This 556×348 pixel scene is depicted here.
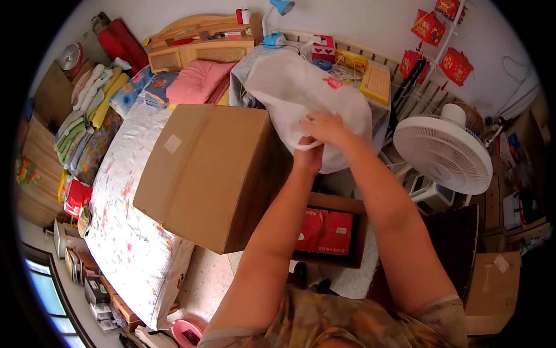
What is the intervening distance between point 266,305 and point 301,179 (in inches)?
9.34

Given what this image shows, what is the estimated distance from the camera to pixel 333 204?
3.334 ft

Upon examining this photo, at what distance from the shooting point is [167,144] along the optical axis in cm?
55.6

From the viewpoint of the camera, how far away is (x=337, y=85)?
46.0 cm

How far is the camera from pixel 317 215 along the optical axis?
1.01 m

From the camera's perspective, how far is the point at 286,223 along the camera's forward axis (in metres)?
0.30

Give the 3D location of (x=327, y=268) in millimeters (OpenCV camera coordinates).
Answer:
(289, 626, 1142)

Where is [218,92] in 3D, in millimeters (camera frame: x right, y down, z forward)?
(-467, -598, 1035)

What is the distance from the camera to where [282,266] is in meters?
0.27

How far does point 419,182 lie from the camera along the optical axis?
105.5cm

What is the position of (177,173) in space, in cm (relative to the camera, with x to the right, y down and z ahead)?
(-35.4, -2.4, 49.6)

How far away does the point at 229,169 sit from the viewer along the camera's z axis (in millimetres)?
492

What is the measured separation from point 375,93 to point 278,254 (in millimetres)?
769

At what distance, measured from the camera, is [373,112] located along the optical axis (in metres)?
0.72
